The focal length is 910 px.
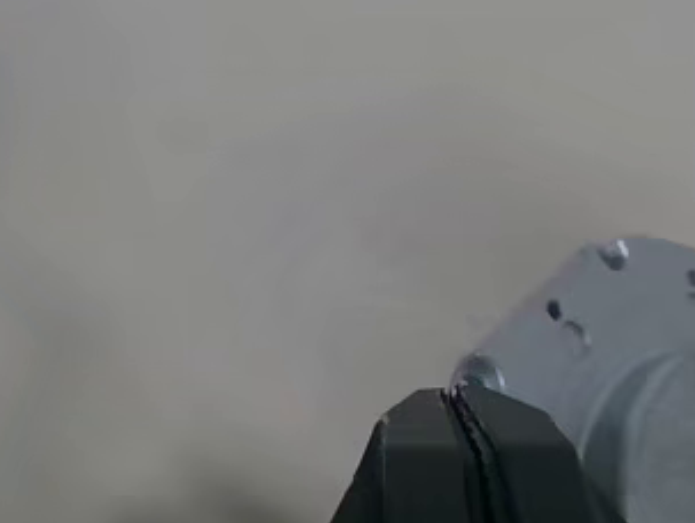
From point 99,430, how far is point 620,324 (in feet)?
0.647

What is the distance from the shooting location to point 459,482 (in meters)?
0.074

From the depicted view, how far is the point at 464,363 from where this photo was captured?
114 mm

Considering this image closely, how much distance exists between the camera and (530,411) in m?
0.084

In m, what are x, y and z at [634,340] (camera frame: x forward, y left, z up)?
(0.113, -0.036, -0.010)

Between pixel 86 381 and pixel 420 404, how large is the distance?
21.7cm

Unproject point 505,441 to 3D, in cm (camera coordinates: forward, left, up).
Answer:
(7.7, -1.4, -1.5)

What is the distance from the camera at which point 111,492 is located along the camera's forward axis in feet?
0.835

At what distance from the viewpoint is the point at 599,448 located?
0.360 feet

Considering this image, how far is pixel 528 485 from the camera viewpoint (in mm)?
72

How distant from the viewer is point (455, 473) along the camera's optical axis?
75 mm

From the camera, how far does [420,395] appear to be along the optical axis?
0.317 feet

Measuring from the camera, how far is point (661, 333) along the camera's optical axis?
4.49 inches

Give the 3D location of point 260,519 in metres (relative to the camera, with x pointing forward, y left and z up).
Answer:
(0.228, 0.022, -0.066)
